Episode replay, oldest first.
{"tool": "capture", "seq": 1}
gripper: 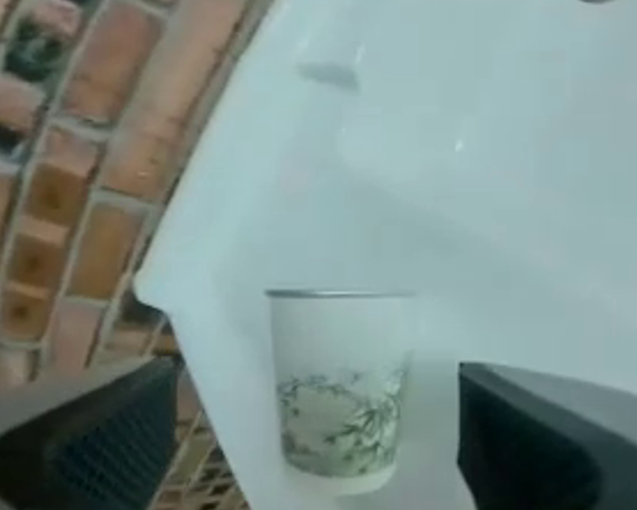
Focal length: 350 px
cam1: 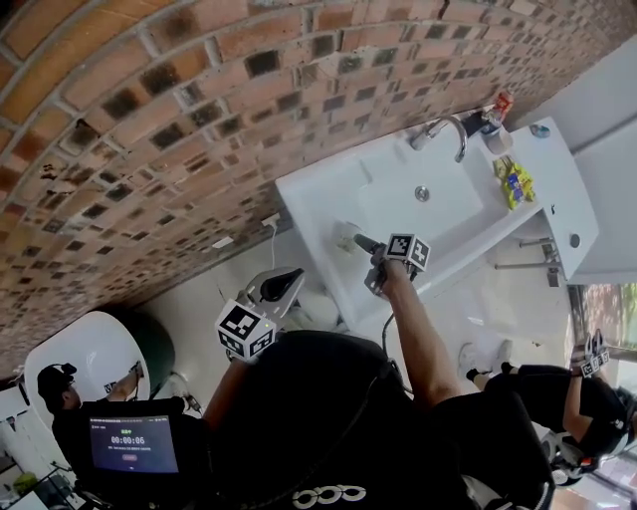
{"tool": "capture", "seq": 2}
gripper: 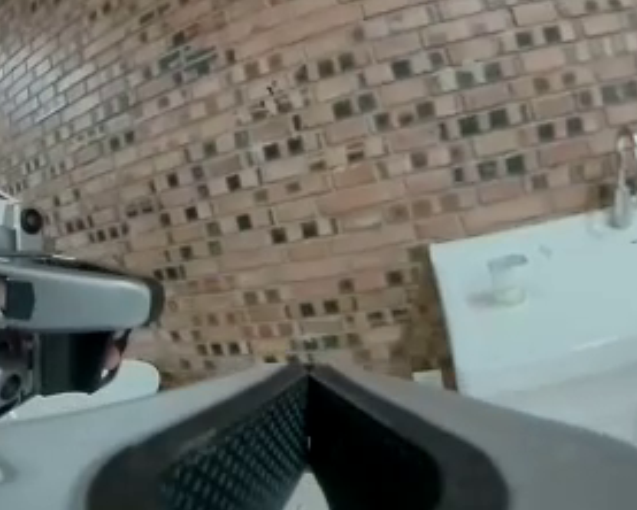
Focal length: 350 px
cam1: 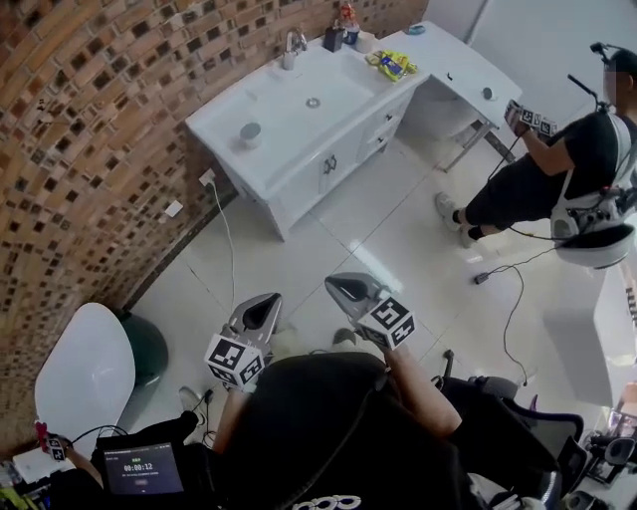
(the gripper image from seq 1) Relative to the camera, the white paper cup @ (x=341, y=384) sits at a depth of 6 inches.
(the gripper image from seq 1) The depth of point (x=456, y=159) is 7 inches.
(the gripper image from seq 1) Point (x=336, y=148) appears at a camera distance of 10 inches.
